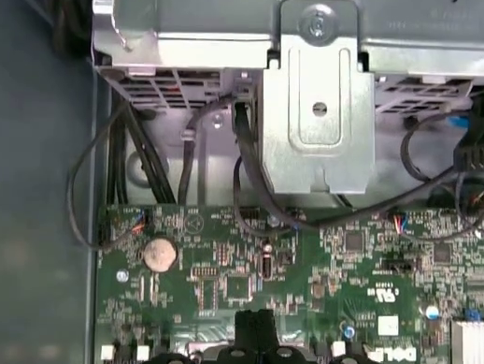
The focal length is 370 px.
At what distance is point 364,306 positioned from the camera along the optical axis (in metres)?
0.24

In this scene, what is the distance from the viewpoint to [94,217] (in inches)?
8.90

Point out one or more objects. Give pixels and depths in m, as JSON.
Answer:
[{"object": "metal drive cage", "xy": [317, 102], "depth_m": 0.159}]

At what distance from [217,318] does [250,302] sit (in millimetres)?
23

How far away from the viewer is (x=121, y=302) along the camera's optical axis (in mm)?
231

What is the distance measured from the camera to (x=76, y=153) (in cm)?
20.0

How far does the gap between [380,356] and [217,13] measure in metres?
0.22

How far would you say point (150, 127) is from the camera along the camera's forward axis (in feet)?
0.83

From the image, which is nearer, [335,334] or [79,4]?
[79,4]

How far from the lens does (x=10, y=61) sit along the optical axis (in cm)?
13.8

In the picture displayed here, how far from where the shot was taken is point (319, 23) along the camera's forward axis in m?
0.16

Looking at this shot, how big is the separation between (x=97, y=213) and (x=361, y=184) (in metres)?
0.16

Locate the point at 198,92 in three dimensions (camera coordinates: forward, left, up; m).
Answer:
(0.203, 0.024, 0.049)

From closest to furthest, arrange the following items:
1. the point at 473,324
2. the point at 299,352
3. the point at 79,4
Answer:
1. the point at 299,352
2. the point at 79,4
3. the point at 473,324

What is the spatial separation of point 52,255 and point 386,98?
0.20 metres

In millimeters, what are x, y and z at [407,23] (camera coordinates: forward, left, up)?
(161, -72, 69)

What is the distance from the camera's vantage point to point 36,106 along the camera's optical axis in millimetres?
158

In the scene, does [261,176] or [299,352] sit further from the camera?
[261,176]
